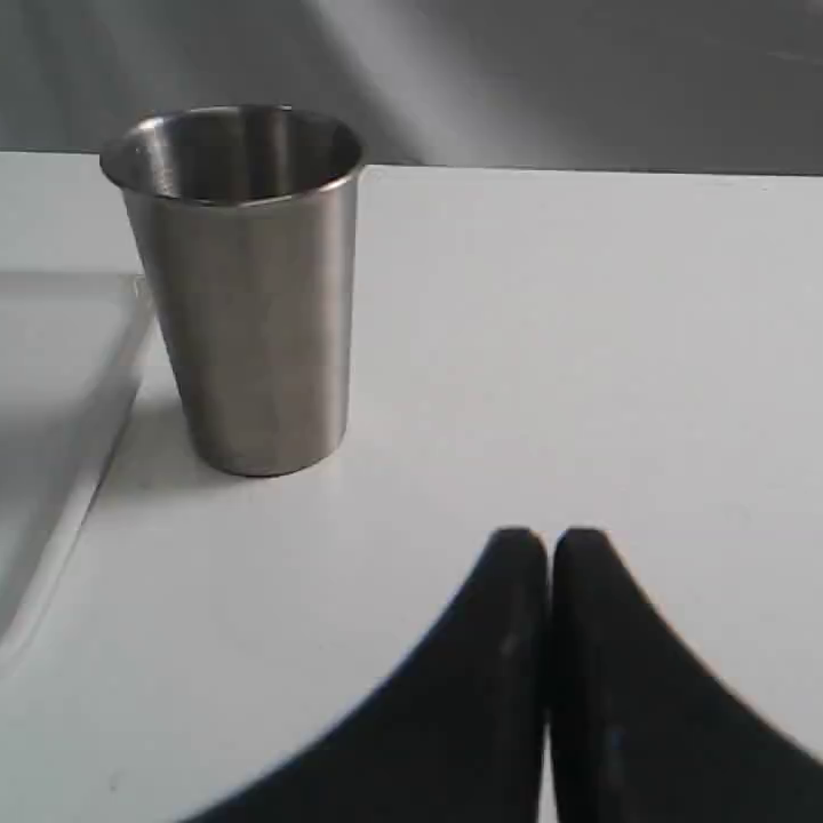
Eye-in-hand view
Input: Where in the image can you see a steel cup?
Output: (247, 287)
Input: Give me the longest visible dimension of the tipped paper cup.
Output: no tipped paper cup in view
